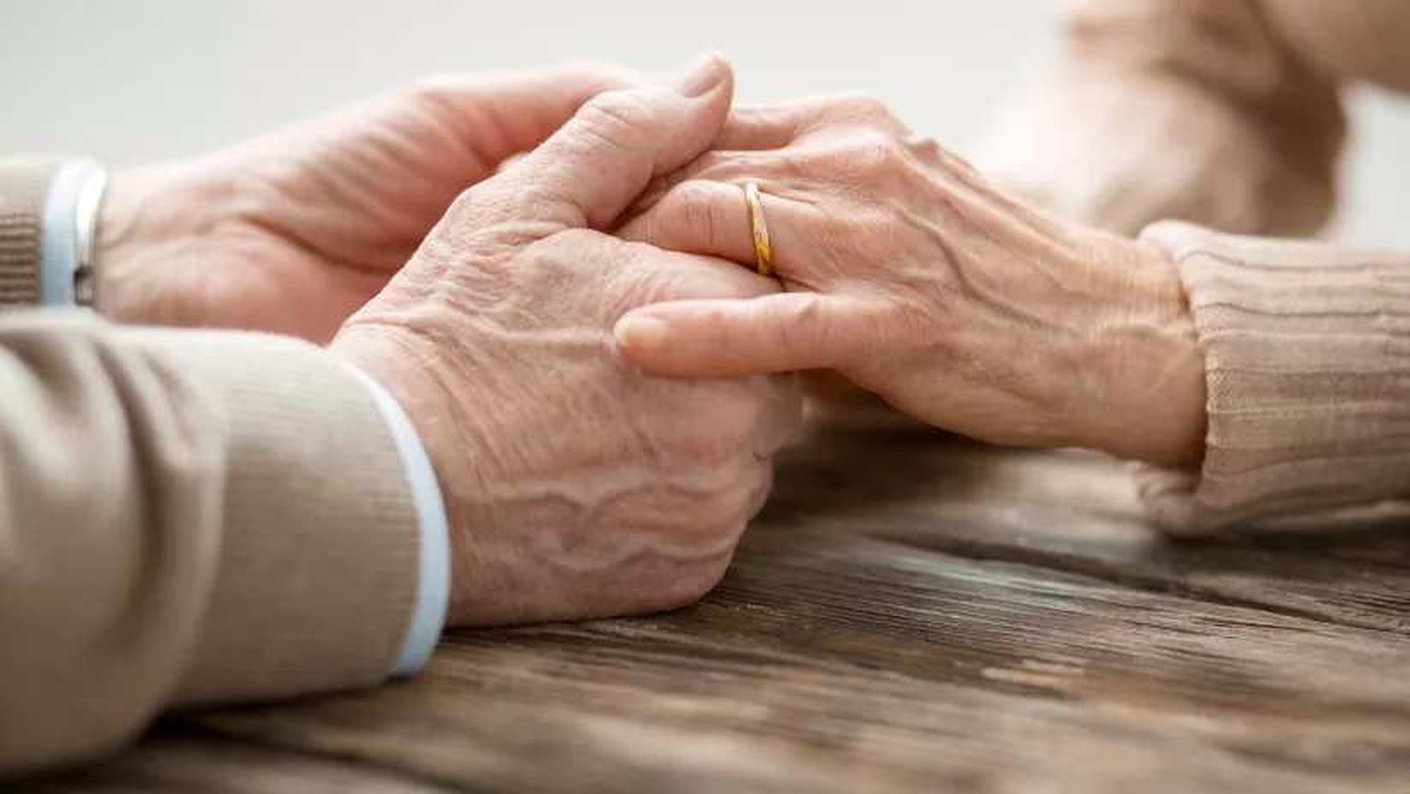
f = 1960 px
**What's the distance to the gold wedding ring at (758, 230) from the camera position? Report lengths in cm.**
43.6 centimeters.

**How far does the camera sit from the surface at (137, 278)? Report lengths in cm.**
52.8 centimeters.

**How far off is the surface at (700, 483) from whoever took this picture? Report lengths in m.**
0.418 meters.

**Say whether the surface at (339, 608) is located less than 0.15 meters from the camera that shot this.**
No.

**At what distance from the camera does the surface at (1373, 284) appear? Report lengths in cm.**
48.0 centimeters.

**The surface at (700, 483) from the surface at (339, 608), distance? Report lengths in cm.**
8.7 centimeters.

